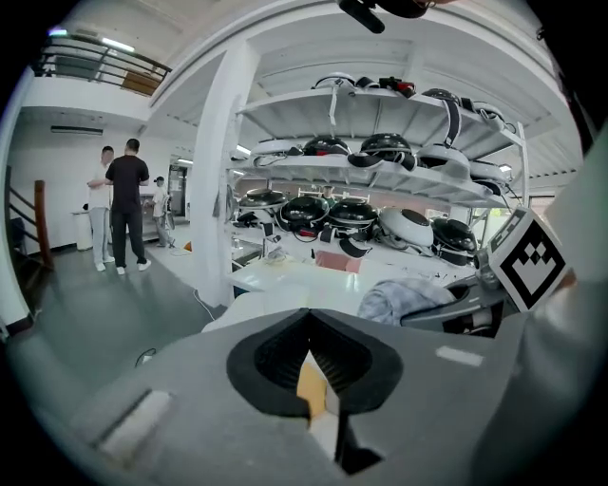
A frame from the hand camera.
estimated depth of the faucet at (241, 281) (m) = not in this picture
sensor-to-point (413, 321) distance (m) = 0.142
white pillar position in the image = (219, 172)
